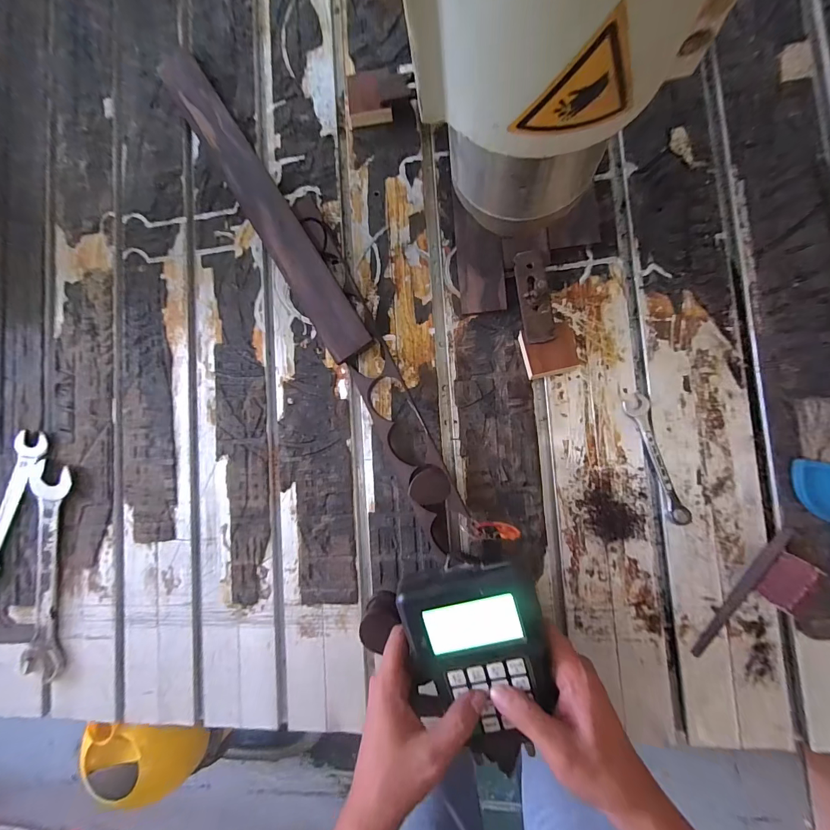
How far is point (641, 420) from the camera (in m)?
0.370
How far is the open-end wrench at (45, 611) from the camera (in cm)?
46.0
